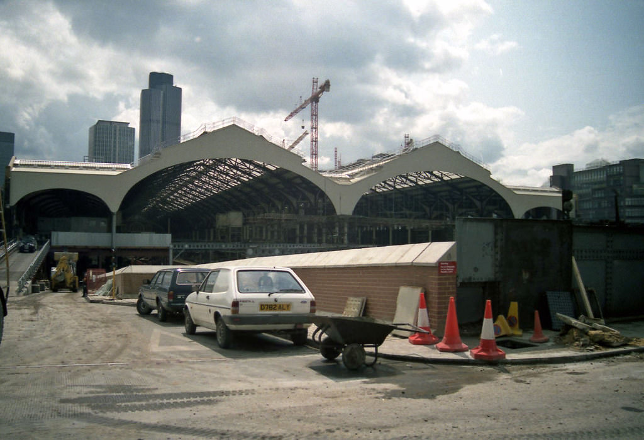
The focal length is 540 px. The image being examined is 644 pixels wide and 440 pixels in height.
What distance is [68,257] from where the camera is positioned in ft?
138

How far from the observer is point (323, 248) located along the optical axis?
53438 mm

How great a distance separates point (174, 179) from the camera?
5662cm

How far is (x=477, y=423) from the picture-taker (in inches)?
203

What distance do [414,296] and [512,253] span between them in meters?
2.33

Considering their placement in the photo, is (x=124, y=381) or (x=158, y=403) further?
(x=124, y=381)

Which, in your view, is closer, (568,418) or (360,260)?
(568,418)

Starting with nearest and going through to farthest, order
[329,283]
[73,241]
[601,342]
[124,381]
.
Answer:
[124,381] < [601,342] < [329,283] < [73,241]

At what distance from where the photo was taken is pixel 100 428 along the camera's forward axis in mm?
5035

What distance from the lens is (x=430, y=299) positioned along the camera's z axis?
1060 cm

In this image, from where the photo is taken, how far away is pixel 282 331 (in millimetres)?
10195

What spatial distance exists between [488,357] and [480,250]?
10.3 ft

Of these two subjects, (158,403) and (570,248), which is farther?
(570,248)

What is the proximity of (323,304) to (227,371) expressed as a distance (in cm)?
745

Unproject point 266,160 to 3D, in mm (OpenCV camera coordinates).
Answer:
(-4862, -5224, 47375)

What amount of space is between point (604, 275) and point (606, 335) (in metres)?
4.18

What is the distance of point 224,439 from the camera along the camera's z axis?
4.70 m

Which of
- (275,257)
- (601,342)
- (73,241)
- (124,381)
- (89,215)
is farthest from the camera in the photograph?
(89,215)

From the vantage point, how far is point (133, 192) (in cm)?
5353

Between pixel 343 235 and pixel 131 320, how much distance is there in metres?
40.1

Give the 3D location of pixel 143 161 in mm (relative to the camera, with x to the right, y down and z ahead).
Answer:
(-15671, -5141, 47125)

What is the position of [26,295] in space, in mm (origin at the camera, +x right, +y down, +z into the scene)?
(-18518, 4733, 33625)

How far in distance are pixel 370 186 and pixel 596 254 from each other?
39.4 m
